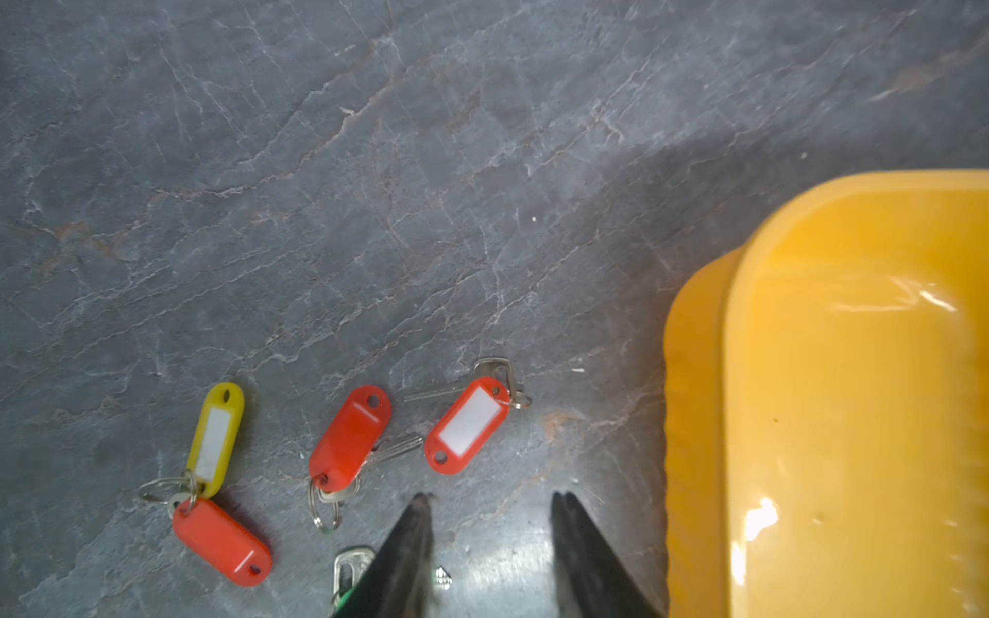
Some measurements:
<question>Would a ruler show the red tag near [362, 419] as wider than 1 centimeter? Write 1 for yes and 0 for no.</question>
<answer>1</answer>
